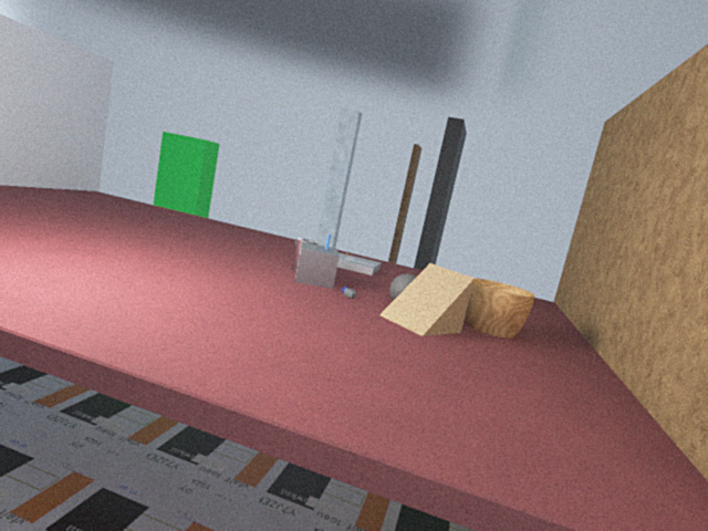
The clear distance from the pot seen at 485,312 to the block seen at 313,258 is 0.24 m.
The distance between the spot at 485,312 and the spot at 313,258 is 0.33 m.
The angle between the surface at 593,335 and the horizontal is 89°.
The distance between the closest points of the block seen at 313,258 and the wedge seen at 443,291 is 0.15 m.
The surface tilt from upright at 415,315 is 46°.
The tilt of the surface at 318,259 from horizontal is 90°.
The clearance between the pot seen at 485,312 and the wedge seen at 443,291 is 0.04 m.
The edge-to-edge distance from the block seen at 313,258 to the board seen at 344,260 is 0.16 m.
